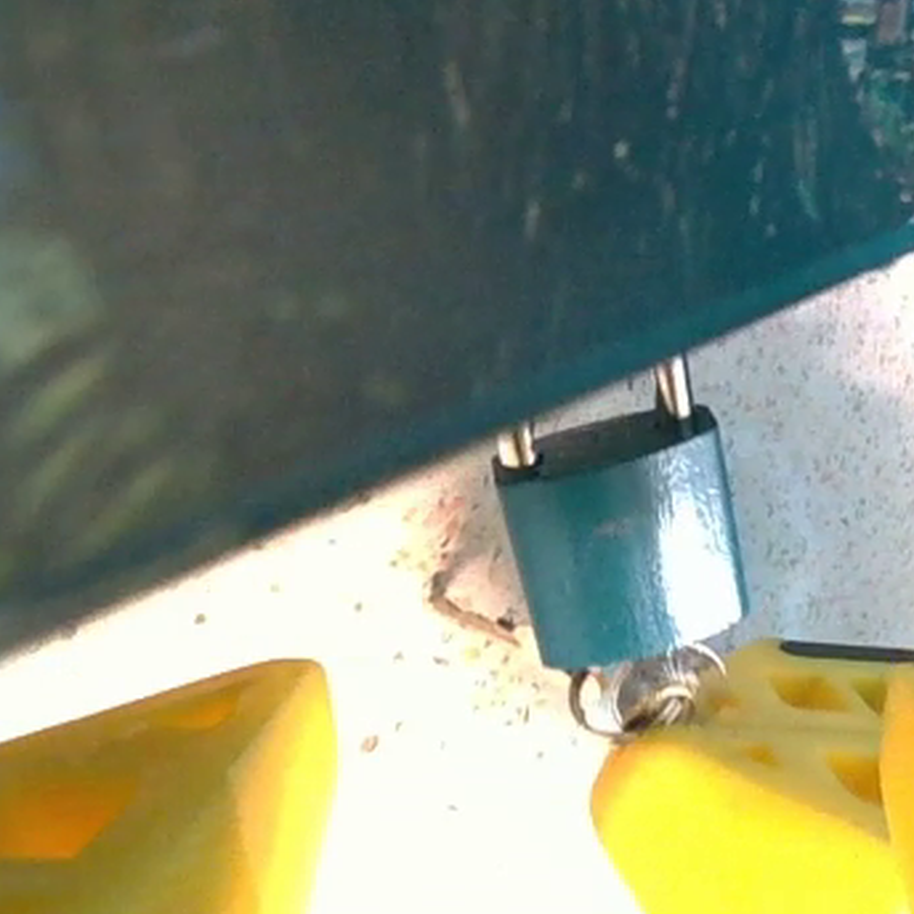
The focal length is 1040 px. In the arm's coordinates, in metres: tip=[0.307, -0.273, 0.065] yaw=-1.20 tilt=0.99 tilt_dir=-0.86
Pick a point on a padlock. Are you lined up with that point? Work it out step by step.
Padlock: pixel (623, 546)
Going straight down, the gripper lands at: (245, 572)
Gap right in the picture ≈ 0.016 m
Gap up in the picture ≈ 0.009 m
Picture right, in the arm's axes = (cos(yaw), sin(yaw)) = (cos(-1.20), sin(-1.20)) = (0.362, -0.932)
Picture up, in the arm's axes = (-sin(yaw), cos(yaw)) = (0.932, 0.362)
Move = gap right × picture right + gap up × picture up = 0.016 × (0.362, -0.932) + 0.009 × (0.932, 0.362) = (0.014, -0.012) m
Target = tip + move = (0.307, -0.273) + (0.014, -0.012) = (0.321, -0.285) m
Distance to move = √(0.014² + (-0.012)²) = 0.018 m
Lined up (within 0.02 m)? 0.018 < 0.02, so yes
